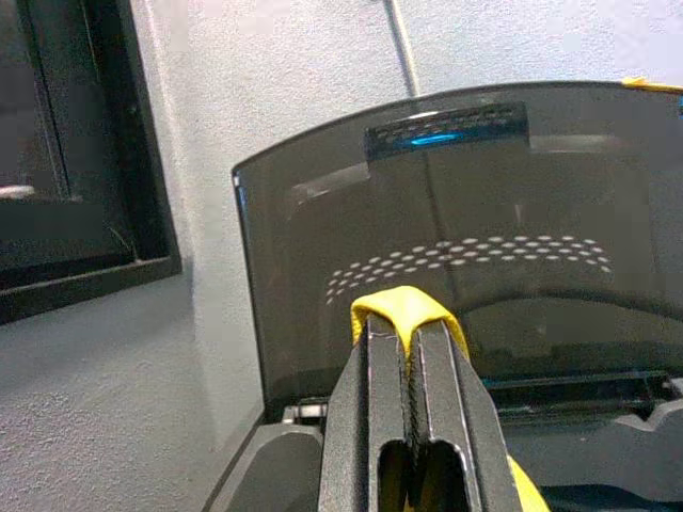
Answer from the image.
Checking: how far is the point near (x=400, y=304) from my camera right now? 9.6 centimetres
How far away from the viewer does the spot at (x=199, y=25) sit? 65.4 centimetres
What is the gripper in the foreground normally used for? It is normally used for grasping and holding objects.
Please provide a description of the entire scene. A dark gripper in the foreground is holding a piece of yellow material in front of a raised, translucent dark lid. The lid has a curved band of light perforations and stands against a textured, light-coloured wall. A dark-framed opening resembling a window is visible on the left.
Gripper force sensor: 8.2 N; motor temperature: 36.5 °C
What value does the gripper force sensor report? 8.2 N
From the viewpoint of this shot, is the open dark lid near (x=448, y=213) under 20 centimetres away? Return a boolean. False
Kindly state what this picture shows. The picture shows a robotic or hand-held gripper grasping yellow material in front of an appliance-like object near a pale wall.
